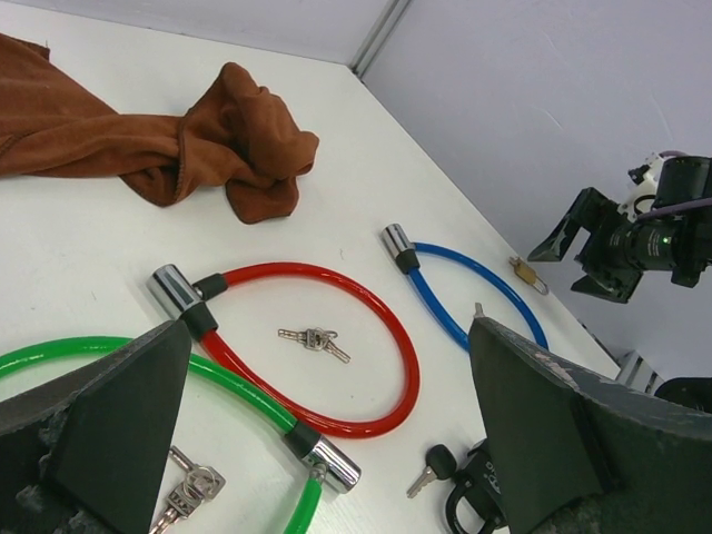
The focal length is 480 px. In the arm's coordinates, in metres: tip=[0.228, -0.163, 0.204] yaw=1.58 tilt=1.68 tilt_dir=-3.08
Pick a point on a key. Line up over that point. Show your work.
Key: at (441, 461)
Going straight down, the gripper lands at: (161, 527)
Error right in the image ≈ 0.211 m
Error up in the image ≈ 0.082 m
Image right, in the arm's axes = (cos(yaw), sin(yaw)) = (cos(1.58), sin(1.58)) = (-0.009, 1.000)
Image up, in the arm's axes = (-sin(yaw), cos(yaw)) = (-1.000, -0.009)
Move = error right · image right + error up · image up = 0.211 · (-0.009, 1.000) + 0.082 · (-1.000, -0.009) = (-0.084, 0.210) m
New position = tip + move = (0.228, -0.163) + (-0.084, 0.210) = (0.144, 0.047) m
Distance to move = √((-0.084)² + 0.210²) = 0.226 m
Lined up already (within 0.02 m)? 0.226 ≥ 0.02, so no
